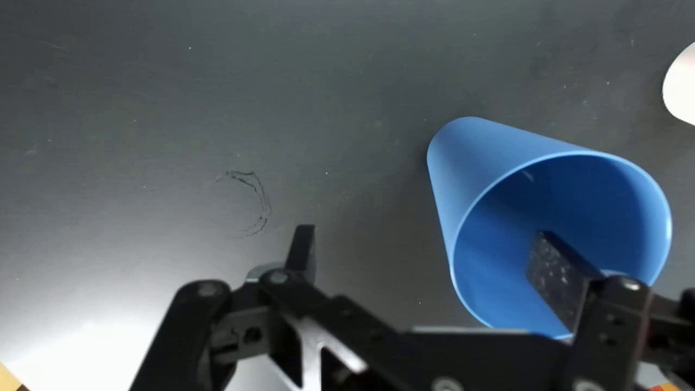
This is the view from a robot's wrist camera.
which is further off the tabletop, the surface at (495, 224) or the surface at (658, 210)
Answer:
The surface at (658, 210) is higher.
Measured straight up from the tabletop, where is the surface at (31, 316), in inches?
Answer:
It's 0.0 inches up.
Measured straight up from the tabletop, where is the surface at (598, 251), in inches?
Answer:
It's 4.8 inches up.
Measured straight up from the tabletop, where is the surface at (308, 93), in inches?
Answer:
It's 0.0 inches up.
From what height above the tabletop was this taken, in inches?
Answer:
It's 11.7 inches up.
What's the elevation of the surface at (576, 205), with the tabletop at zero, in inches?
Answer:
Its height is 3.7 inches.
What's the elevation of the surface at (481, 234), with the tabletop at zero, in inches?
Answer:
It's 2.4 inches up.
